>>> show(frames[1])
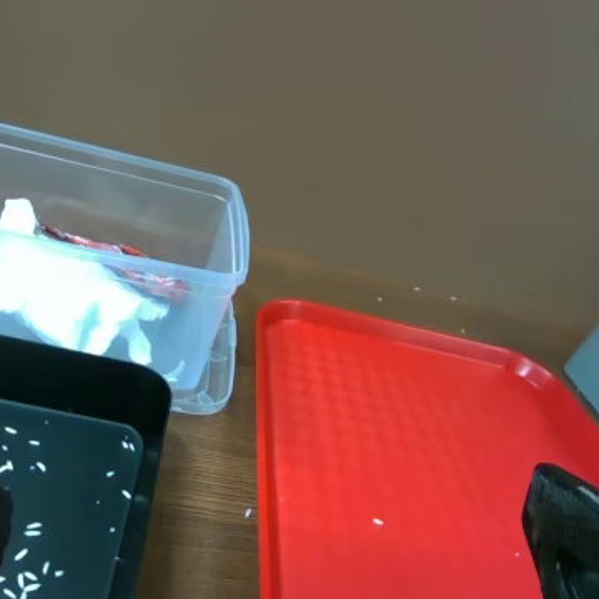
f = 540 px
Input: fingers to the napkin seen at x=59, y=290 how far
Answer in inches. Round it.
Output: 10 inches
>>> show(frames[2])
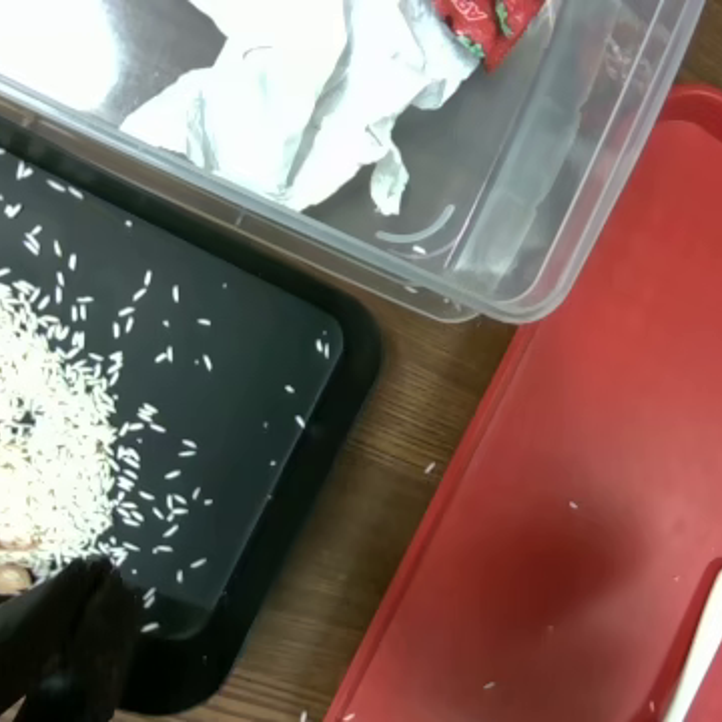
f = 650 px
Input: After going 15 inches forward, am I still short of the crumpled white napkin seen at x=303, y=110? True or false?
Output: false
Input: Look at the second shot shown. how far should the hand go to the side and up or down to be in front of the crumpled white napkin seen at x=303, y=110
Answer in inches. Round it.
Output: left by 2 inches and up by 2 inches
